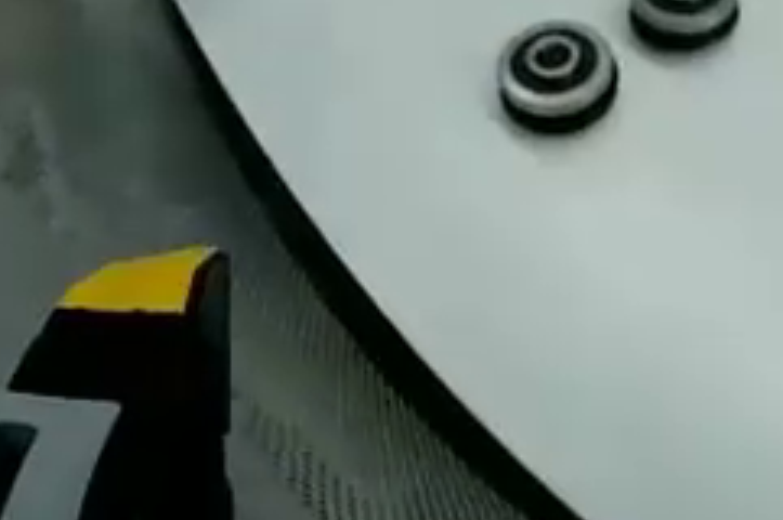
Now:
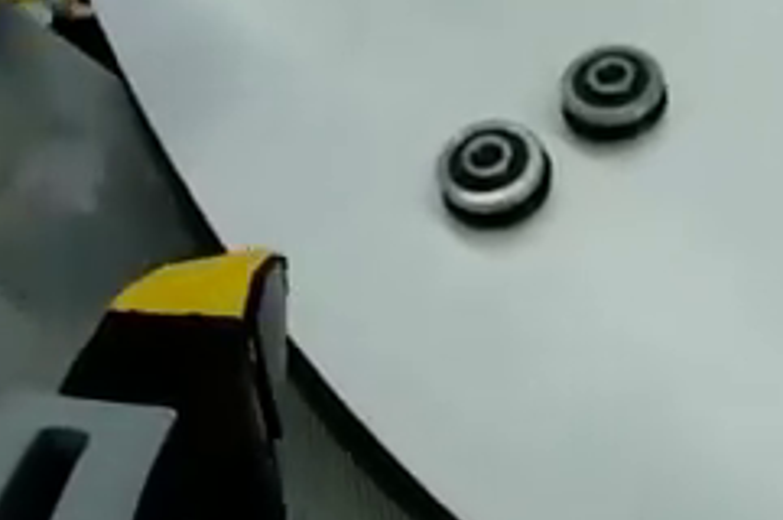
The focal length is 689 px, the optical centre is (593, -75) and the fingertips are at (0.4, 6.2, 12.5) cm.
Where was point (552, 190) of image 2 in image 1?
[618, 98]
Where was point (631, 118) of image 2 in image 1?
[703, 28]
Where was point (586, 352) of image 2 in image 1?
[648, 273]
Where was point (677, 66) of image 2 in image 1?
out of view
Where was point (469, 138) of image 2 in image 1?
[534, 36]
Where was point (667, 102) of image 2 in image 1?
[739, 15]
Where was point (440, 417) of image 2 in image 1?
[486, 336]
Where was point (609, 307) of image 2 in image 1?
[673, 225]
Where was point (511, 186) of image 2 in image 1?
[575, 91]
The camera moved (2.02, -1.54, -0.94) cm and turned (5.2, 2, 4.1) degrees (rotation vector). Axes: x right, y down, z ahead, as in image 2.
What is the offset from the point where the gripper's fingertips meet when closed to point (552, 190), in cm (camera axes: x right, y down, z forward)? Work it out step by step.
Match in image 1: (618, 98)
Lens distortion: small
Corrected for the turn = (618, 98) rotated by (-5.2, -2, -4.1) degrees = (609, 165)
Disparity in x = 609 - 552 = 57 px
Pixels from centre = 609 - 593 = 16 px
Depth = (focal length * move right - pixels from centre * move ahead) / disparity = (689 * 2.02 - 16 * (-0.94)) / 57 = (1391.78 - (-15.04)) / 57 = 1406.82 / 57 = 24.7 cm
Right of the camera ≈ -1.5 cm
Down from the camera ≈ 10.0 cm
From the fingertips = (right, down, depth) - fingertips = (-1.5, 10.0, 24.7) - (0.4, 6.2, 12.5) = (-1.9, 3.8, 12.2) cm
Between the fingers? no
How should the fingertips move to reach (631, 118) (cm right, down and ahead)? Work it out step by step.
Match in image 1: (703, 28)
Lens distortion: small
Corrected for the turn = (703, 28) rotated by (-5.2, -2, -4.1) degrees = (690, 85)
Disparity in x = 690 - 631 = 59 px
Pixels from centre = 690 - 593 = 97 px
Depth = (focal length * move right - pixels from centre * move ahead) / disparity = (689 * 2.02 - 97 * (-0.94)) / 59 = (1391.78 - (-91.18)) / 59 = 1482.96 / 59 = 25.1 cm
Right of the camera ≈ 1.4 cm
Down from the camera ≈ 7.2 cm
From the fingertips = (right, down, depth) - fingertips = (1.4, 7.2, 25.1) - (0.4, 6.2, 12.5) = (1.0, 1.0, 12.6) cm
Between the fingers? no
